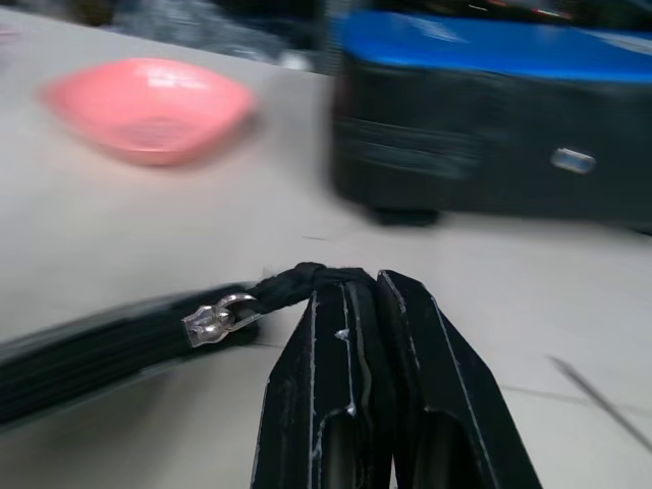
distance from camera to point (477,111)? 24.6 cm.
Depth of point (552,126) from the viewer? 25.2 cm.
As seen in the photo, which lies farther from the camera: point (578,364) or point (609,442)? Point (578,364).
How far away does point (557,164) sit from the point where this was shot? 26.8 cm.
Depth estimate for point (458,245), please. 32.2 cm.
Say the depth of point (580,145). 25.9 cm.
